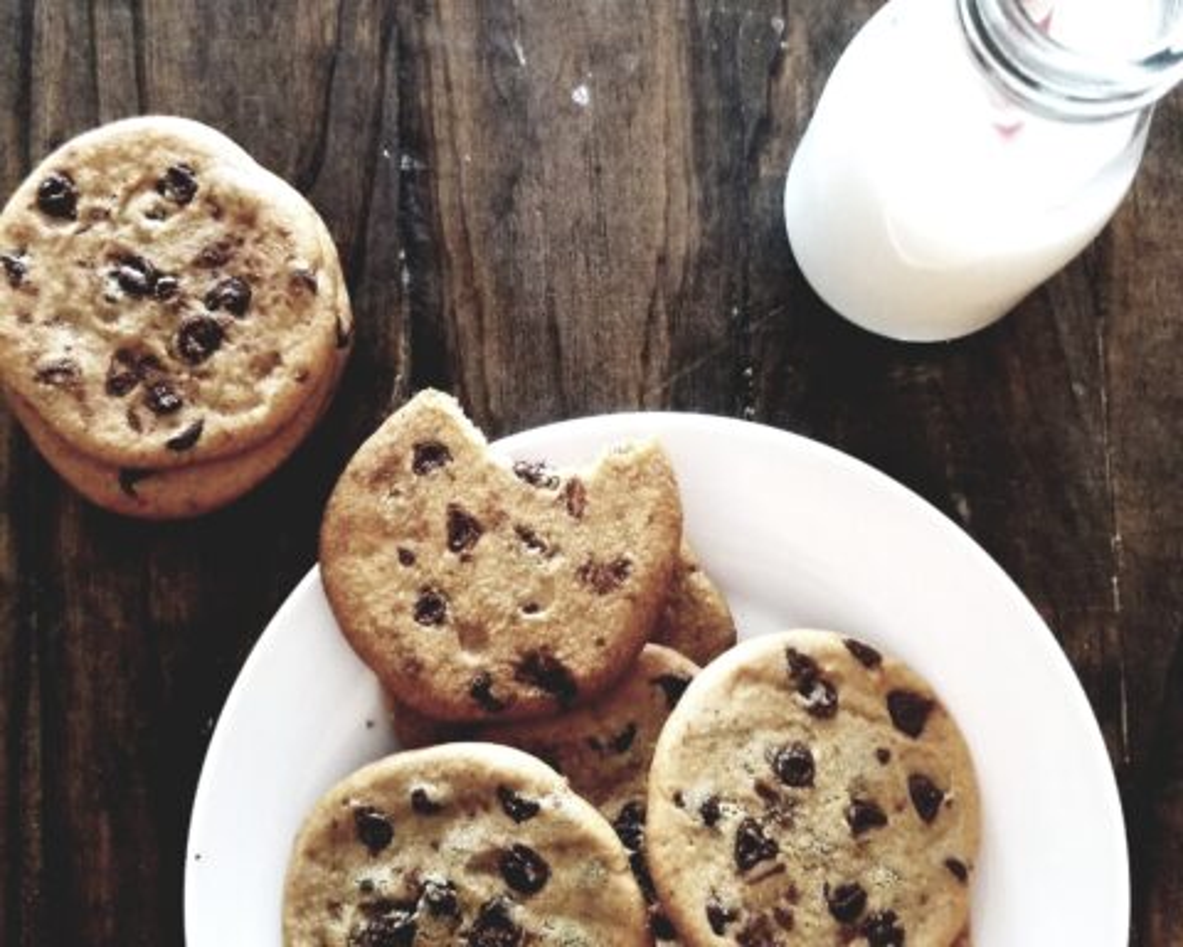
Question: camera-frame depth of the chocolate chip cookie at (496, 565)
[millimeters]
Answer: Estimated at 560 millimeters.

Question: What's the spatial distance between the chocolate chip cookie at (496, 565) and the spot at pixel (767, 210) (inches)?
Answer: My estimate is 4.2 inches.

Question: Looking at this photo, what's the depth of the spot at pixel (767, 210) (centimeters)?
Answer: 60.2 centimeters or so.

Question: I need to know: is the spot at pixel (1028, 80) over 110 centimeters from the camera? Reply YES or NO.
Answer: NO

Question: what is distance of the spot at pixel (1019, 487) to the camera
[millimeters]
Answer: I'd say 597 millimeters.

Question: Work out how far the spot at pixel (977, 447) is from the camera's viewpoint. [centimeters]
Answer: I'd say 59.7 centimeters.

